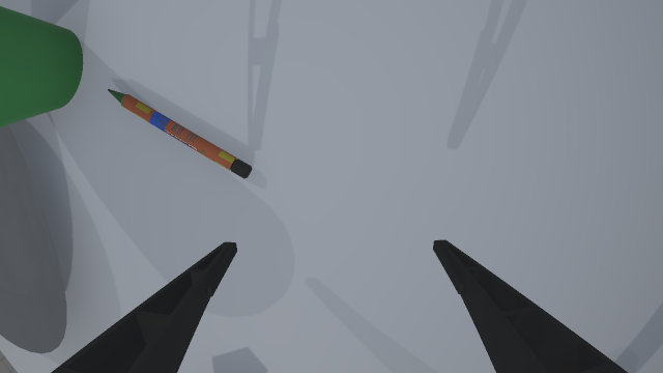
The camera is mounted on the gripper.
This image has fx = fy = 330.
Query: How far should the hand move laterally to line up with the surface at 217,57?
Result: 5.7 cm to the left
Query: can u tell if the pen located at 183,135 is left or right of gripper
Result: left
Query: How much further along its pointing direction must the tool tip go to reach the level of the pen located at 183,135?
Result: 2.2 cm
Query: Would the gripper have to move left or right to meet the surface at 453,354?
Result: right
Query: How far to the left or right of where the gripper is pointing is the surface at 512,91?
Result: 9.2 cm to the right
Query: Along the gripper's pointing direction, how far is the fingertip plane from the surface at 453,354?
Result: 2.6 cm
